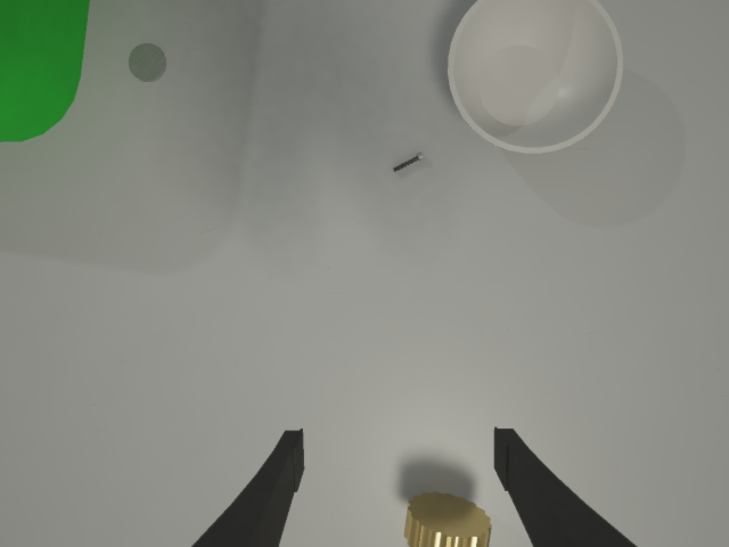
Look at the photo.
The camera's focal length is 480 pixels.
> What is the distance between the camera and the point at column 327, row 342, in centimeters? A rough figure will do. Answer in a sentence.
The point at column 327, row 342 lies at roughly 30 cm from the camera.
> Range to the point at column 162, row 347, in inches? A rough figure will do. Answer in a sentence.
The camera is separated from the point at column 162, row 347 by 12 in.
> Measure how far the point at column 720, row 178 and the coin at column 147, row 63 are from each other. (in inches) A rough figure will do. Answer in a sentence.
The coin at column 147, row 63 lies at a distance from the point at column 720, row 178 of about 14 in.
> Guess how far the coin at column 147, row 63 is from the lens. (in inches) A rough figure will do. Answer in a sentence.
Measured from the camera, the coin at column 147, row 63 is 12 in away.
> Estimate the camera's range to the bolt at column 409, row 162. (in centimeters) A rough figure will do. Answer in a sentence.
The z-distance from the camera to the bolt at column 409, row 162 is 29 cm.
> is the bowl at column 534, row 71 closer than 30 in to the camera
yes
